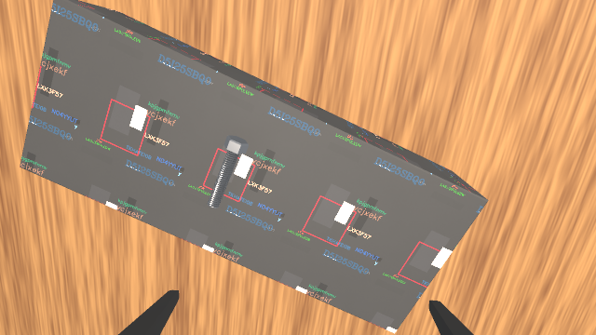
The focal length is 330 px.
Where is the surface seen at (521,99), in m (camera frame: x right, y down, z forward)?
(0.127, -0.039, 0.189)

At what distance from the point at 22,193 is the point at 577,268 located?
0.377 metres

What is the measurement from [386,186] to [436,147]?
0.062 meters

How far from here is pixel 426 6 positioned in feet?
0.588

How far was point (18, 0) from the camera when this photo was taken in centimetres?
19.5

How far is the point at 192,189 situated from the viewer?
16.7cm

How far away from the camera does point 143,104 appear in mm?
156

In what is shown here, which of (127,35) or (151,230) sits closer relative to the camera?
(127,35)

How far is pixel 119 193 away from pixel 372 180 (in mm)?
128

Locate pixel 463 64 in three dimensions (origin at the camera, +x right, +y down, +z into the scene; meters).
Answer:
(0.092, -0.058, 0.186)

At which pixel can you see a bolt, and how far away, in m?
(227,167), 0.154 m

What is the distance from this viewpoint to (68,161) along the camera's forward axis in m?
0.168

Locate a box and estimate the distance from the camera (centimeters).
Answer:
[278, 194], 16.4 centimeters

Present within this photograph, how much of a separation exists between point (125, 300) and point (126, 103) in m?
0.169

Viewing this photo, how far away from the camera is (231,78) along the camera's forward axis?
0.493 ft

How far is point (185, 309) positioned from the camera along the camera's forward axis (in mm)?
249

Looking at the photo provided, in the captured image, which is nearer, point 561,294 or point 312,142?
point 312,142

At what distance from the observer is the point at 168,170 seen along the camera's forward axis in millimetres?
165

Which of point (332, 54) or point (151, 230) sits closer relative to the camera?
point (332, 54)
